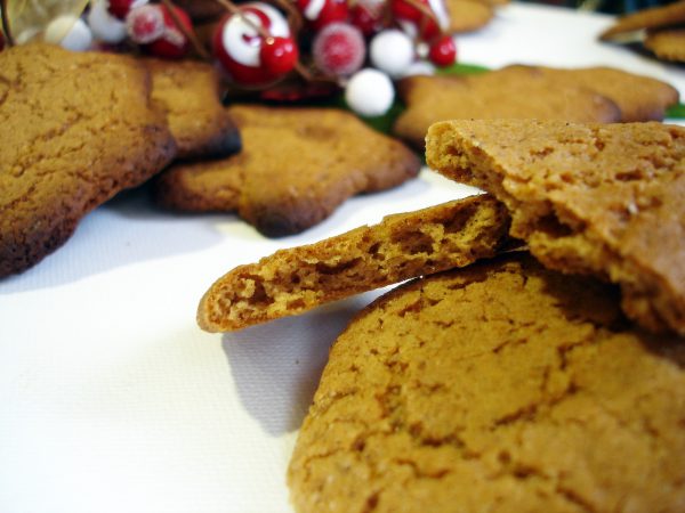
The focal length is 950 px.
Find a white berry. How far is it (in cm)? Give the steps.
Position in the image: (370, 92)
Edge pixels: (345, 91), (394, 94)
Apparent span = √((394 - 345)² + (94 - 91)²) = 49 px
Actual span ≈ 1.3 cm
Depth = focal length · actual span / apparent span = 950 · 1.3 / 49 = 25.2 cm
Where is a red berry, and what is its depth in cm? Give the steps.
Position in the image: (339, 49)
Edge pixels: (320, 68), (357, 29)
Apparent span = √((357 - 320)² + (68 - 29)²) = 54 px
Actual span ≈ 1.5 cm
Depth = focal length · actual span / apparent span = 950 · 1.5 / 54 = 26.4 cm
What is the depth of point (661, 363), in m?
0.160
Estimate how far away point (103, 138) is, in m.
0.219
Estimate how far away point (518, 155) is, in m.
0.173
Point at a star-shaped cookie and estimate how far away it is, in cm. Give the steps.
Position in the image: (289, 169)
Edge pixels: (154, 192), (410, 151)
Apparent span = √((410 - 154)² + (192 - 151)²) = 259 px
Actual span ≈ 6.4 cm
Depth = focal length · actual span / apparent span = 950 · 6.4 / 259 = 23.5 cm
